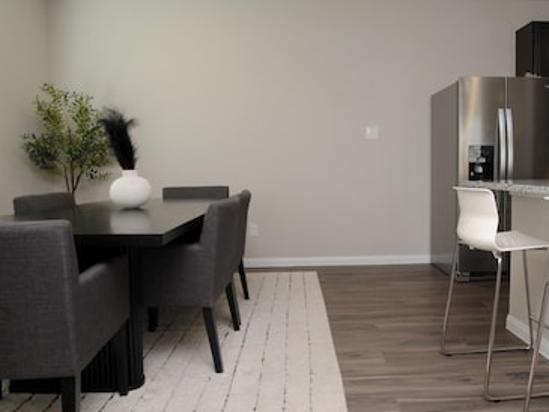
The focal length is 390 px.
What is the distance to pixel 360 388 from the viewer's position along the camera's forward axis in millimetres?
1698

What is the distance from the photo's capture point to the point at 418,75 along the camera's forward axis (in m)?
3.66

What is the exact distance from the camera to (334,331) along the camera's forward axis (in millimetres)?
2291

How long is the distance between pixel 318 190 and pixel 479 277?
1633mm

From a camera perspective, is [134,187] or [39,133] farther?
[39,133]

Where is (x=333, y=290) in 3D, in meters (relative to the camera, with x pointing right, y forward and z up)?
(0.47, 3.04, -0.65)

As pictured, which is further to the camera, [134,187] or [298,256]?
[298,256]

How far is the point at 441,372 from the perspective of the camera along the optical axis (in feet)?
5.87

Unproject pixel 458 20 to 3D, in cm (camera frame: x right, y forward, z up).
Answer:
(179, 358, 180)

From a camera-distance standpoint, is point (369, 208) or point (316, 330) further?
point (369, 208)

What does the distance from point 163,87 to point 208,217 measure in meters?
2.46

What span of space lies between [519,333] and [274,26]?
10.5 feet

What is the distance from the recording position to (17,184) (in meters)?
3.50

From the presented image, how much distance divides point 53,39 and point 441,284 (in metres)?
4.09

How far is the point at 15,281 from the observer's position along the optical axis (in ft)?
3.76

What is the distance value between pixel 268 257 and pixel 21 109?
2484 mm

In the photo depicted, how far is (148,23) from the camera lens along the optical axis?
12.3 feet

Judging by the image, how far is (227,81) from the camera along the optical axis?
3761 mm

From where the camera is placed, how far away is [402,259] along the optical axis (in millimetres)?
3808

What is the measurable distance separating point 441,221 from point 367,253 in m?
0.78

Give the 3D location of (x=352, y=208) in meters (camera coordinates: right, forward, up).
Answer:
(0.79, 3.81, -0.02)
